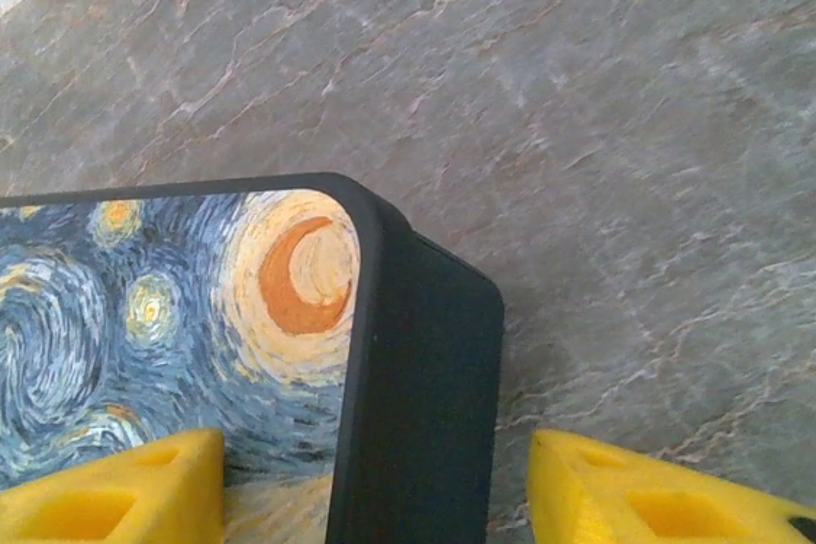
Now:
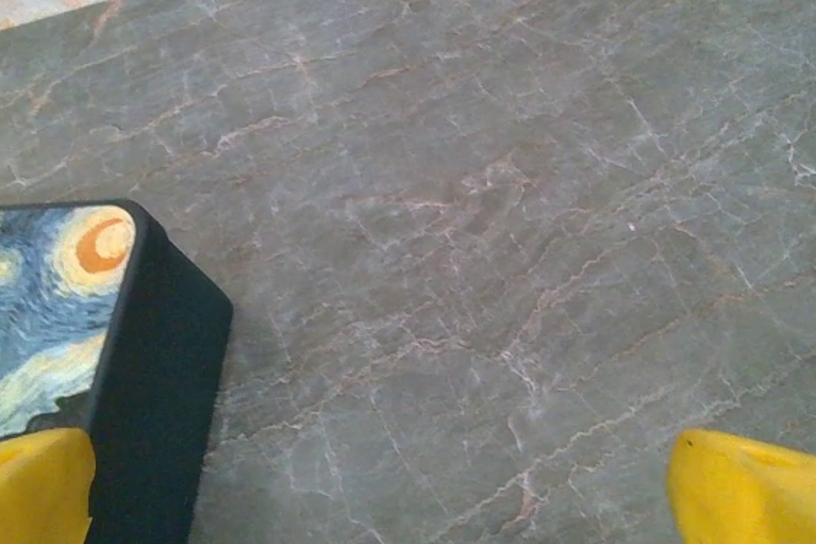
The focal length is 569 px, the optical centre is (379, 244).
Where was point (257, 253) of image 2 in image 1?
[545, 158]
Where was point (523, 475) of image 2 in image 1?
out of view
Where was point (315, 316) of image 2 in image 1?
[683, 259]
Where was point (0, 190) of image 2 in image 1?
[165, 123]
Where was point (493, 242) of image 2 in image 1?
out of view
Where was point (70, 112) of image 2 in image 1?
[222, 1]
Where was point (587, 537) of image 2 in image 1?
out of view
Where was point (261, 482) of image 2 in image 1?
out of view
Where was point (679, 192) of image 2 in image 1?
out of view
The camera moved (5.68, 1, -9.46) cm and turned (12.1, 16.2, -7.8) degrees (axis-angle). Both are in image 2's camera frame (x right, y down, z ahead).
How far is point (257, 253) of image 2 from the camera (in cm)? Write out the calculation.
Same point in image 1: (545, 158)
Lens distortion: small
Corrected for the turn = (545, 158) rotated by (-12.1, -16.2, 7.8) degrees = (381, 292)
Disparity in x = 381 - 257 = 124 px
Pixels from centre = 381 - 379 = 2 px
Depth = (focal length * move right - pixels from centre * move ahead) / disparity = (569 * 5.68 - 2 * (-9.46)) / 124 = (3231.92 - (-18.92)) / 124 = 3250.84 / 124 = 26.2 cm
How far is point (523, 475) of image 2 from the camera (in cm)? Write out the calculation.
Same point in image 1: out of view, so can't triangulate
Estimated depth: about 19.5 cm
